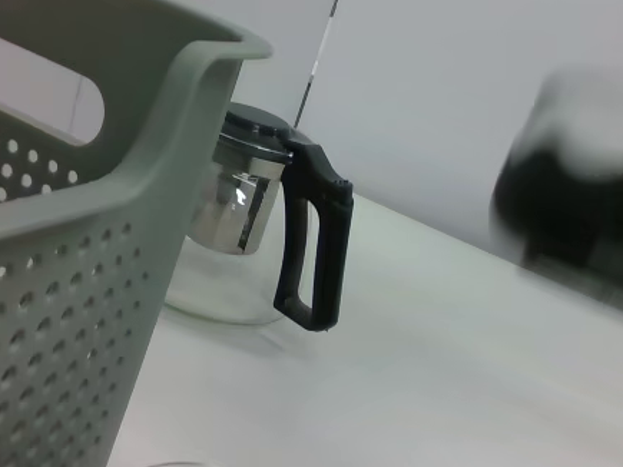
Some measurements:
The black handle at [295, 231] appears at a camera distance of 20 in.
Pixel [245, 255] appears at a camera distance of 21 in.
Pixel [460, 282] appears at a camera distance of 30 in.
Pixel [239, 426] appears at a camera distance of 17 in.
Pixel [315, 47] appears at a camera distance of 36 in.
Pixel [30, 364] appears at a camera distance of 9 in.
